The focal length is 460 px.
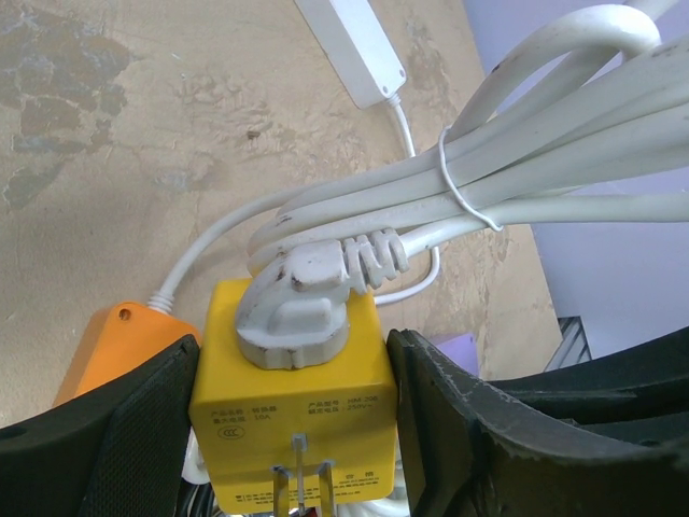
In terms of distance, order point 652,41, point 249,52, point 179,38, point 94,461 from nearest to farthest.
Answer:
1. point 94,461
2. point 652,41
3. point 179,38
4. point 249,52

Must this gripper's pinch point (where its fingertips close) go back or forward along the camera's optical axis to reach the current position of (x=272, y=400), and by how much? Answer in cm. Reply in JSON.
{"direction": "back", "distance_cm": 1.9}

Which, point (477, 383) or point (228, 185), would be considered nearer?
point (477, 383)

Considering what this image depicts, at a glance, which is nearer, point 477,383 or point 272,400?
point 477,383

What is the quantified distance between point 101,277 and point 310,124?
202 mm

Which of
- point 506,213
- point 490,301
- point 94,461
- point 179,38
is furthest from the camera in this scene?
point 490,301

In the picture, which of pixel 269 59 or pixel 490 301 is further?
pixel 490 301

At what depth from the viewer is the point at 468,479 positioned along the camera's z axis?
0.281 feet

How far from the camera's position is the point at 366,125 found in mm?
422

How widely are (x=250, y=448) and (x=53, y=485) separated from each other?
3.04 inches

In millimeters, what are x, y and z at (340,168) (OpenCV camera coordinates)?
(-4, -75, 388)

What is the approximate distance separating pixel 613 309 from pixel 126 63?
0.694 meters

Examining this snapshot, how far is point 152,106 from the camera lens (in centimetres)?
27.5

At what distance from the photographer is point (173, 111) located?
0.285 meters

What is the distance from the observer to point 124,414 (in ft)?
0.283

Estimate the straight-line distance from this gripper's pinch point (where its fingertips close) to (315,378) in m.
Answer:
0.020

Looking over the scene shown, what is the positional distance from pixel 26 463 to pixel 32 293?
7.59 inches

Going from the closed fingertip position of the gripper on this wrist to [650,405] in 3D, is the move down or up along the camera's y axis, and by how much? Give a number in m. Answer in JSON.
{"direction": "down", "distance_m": 0.030}

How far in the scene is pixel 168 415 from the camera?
0.111m

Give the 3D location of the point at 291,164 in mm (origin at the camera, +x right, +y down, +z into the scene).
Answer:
(-41, -71, 350)

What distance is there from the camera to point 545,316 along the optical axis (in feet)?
2.120

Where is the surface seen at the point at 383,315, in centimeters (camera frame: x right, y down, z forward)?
(3.3, 4.9, 40.0)

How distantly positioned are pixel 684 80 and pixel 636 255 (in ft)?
2.097

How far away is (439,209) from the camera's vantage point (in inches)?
4.95

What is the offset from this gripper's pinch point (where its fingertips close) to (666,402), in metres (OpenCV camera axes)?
(0.134, 0.028, 0.027)

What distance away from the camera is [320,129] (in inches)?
14.87

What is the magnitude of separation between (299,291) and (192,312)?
17.0 cm
